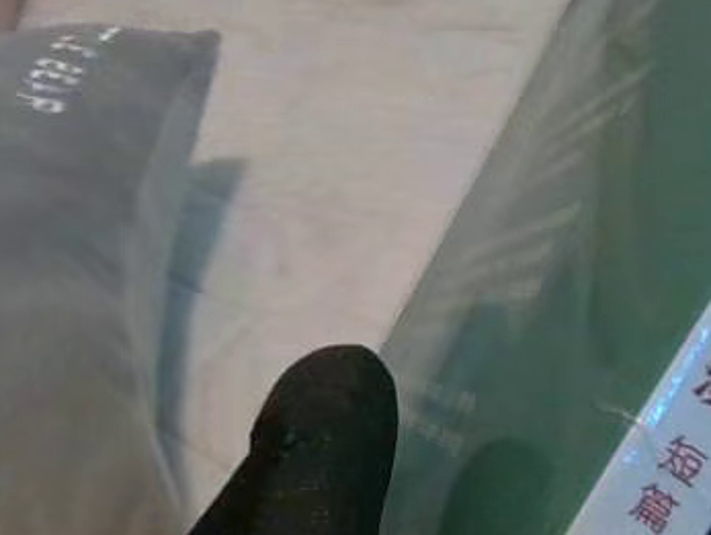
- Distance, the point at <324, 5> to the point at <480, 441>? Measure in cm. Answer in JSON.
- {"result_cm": 86.6}
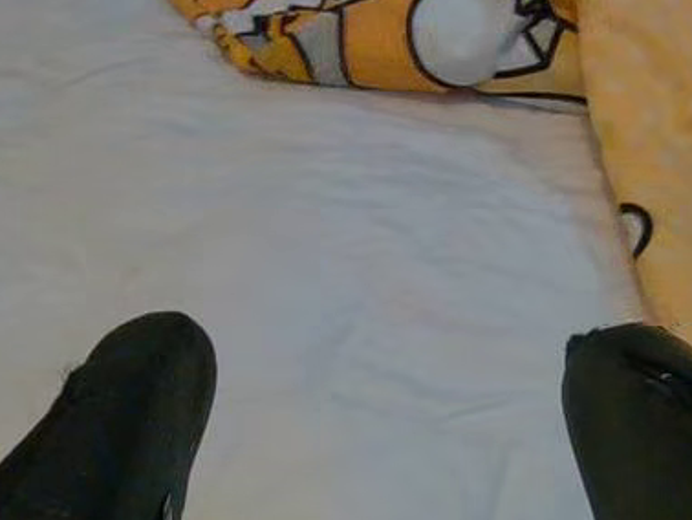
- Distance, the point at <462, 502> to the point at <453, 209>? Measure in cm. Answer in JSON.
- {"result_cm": 19.8}
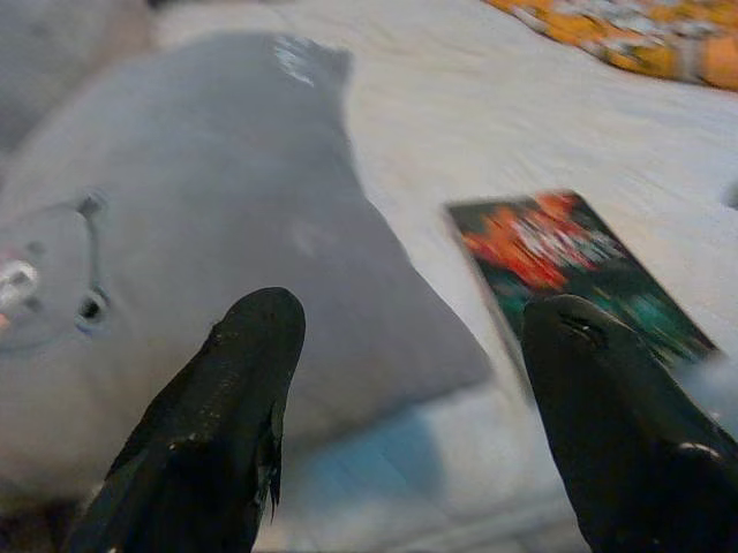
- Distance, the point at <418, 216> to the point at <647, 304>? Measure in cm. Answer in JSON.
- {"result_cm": 22.7}
